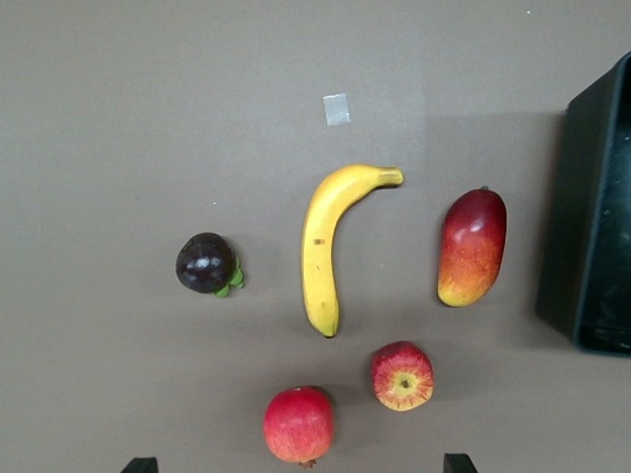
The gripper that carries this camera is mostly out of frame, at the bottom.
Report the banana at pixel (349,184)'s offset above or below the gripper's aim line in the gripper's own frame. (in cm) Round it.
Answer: Shift 13cm up.
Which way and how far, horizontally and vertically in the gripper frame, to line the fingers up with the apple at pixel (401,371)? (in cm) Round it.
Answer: Shift 8cm to the right and 5cm down.
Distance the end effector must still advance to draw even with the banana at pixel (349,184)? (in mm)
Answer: Roughly 328mm.
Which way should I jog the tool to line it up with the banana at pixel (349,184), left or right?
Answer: Right, I think.
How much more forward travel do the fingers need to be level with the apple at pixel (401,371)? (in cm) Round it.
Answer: It's 32cm.
